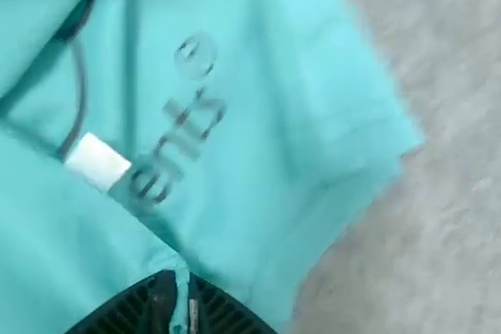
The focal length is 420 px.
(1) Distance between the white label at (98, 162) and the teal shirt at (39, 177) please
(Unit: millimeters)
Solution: 17 mm
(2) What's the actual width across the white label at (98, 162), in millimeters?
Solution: 16 mm
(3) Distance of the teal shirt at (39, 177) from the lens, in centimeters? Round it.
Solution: 12 cm
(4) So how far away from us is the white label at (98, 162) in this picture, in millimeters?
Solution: 126 mm
